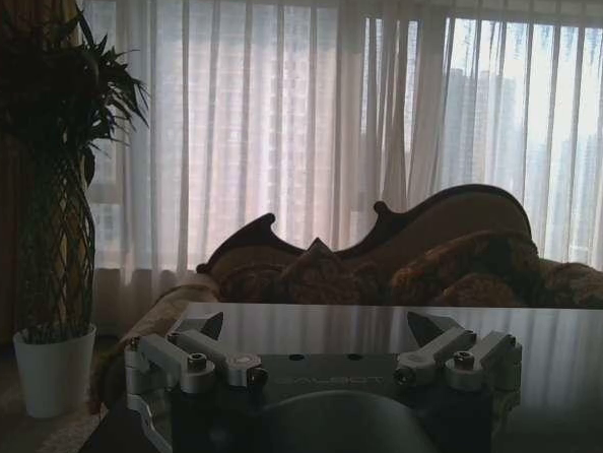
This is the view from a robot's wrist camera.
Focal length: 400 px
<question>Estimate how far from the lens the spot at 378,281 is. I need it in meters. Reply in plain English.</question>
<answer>Depth: 1.80m.</answer>
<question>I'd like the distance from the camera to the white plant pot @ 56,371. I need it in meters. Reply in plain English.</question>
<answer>Estimated at 1.64m.</answer>
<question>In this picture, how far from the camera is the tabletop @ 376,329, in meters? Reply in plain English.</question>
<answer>It's 0.62m away.</answer>
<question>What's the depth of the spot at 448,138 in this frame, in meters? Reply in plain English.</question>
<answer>Estimated at 2.61m.</answer>
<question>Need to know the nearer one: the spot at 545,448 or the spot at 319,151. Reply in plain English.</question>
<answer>The spot at 545,448 is nearer.</answer>
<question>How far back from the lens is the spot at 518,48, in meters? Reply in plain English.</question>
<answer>2.60m.</answer>
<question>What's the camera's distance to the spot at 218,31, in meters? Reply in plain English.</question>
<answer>About 2.40m.</answer>
